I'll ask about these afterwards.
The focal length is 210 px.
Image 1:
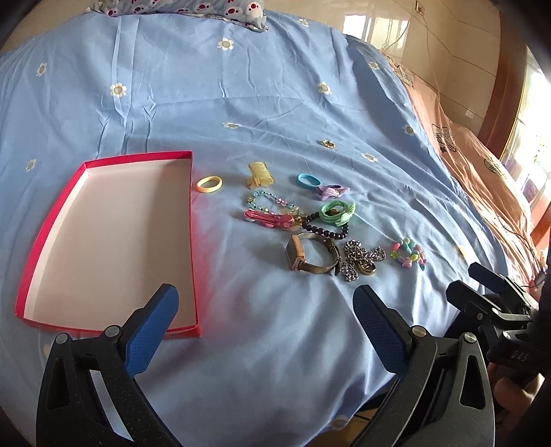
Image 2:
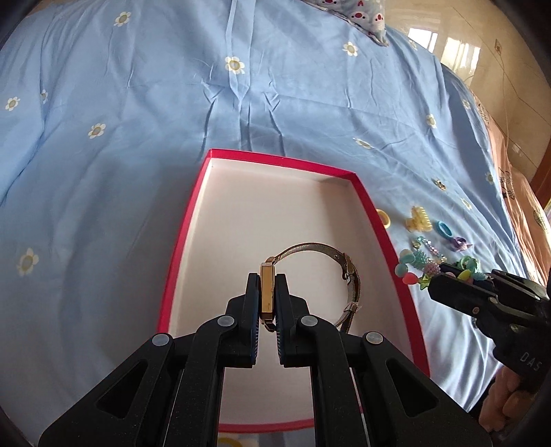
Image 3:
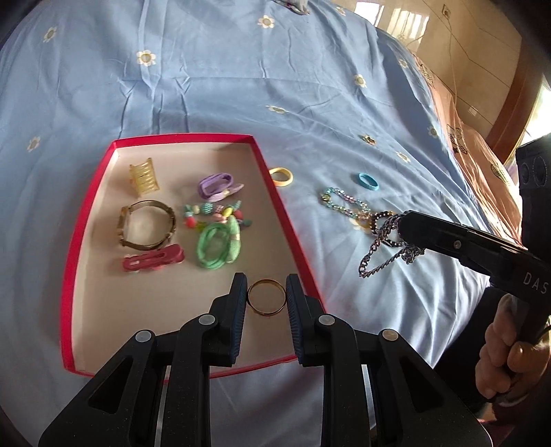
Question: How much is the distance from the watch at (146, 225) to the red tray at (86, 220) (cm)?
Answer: 7.1 centimetres

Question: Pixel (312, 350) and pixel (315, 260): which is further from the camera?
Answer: pixel (315, 260)

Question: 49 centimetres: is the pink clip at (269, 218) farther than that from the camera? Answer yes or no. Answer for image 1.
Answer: no

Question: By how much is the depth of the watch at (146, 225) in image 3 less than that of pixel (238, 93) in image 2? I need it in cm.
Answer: 18.1 centimetres

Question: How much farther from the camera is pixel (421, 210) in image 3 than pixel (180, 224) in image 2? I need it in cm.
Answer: 9.7 centimetres

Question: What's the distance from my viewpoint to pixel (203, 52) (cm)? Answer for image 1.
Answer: 42.2 centimetres

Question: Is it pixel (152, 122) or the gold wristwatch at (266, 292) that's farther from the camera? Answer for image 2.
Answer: pixel (152, 122)

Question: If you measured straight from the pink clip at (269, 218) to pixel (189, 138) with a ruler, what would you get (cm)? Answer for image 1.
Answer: 26.1 centimetres

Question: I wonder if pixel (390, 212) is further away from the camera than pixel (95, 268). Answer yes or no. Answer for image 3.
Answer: yes

